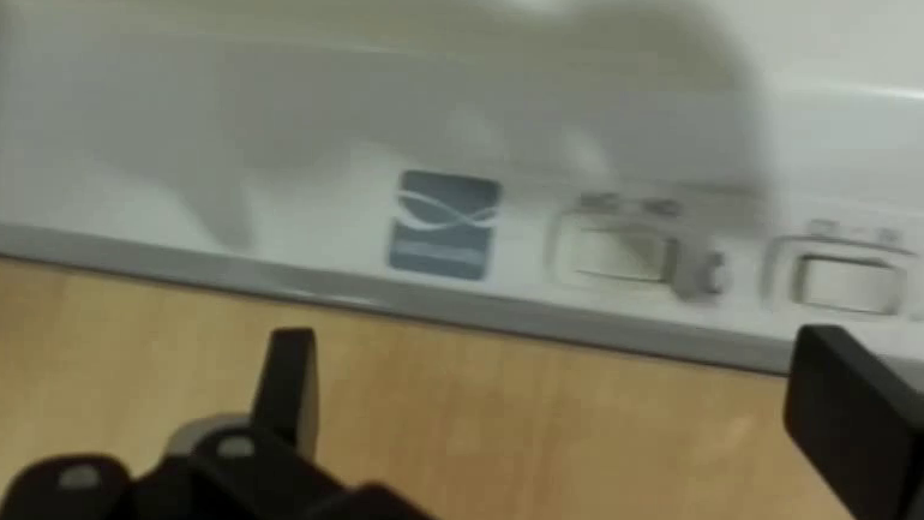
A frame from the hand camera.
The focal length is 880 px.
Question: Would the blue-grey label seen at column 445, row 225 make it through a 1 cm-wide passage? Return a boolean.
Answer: False

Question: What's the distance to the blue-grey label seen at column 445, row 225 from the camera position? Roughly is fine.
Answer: About 20 cm

